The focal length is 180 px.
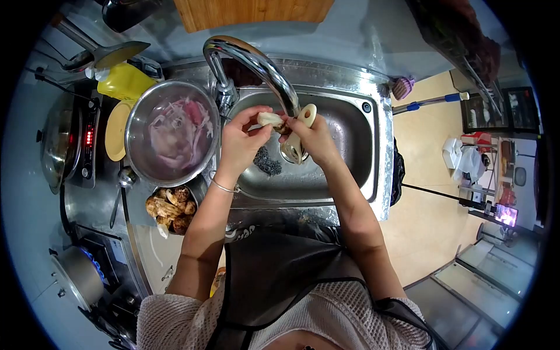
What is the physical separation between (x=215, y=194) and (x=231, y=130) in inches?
4.19

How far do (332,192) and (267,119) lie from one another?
177mm

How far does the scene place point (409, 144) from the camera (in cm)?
133.9

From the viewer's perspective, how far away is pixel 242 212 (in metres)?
0.497

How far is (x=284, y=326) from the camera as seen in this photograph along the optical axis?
0.158 m

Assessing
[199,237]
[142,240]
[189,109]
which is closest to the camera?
[199,237]

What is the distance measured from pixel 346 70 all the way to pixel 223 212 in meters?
0.540

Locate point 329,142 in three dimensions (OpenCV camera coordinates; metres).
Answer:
(0.094, -0.063, 0.293)

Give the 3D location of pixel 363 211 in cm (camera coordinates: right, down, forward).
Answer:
(16.1, 5.8, 29.2)

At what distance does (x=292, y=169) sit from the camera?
66.1 centimetres

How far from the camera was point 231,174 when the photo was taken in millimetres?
280

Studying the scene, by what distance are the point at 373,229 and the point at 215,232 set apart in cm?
28.6

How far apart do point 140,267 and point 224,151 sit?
2.049 feet

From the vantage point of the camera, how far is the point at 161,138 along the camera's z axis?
0.406 meters

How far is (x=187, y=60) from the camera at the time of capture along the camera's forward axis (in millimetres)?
388

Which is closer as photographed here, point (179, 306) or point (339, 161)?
point (179, 306)

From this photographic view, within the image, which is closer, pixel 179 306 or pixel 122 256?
pixel 179 306

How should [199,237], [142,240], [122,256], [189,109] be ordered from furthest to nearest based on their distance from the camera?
[142,240] → [122,256] → [189,109] → [199,237]

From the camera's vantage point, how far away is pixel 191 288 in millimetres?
204

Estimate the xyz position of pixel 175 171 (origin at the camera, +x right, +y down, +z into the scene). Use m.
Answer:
(-0.258, -0.020, 0.418)

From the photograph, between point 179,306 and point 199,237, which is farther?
point 199,237

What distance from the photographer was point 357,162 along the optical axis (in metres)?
0.641

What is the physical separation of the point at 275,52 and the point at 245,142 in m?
0.341
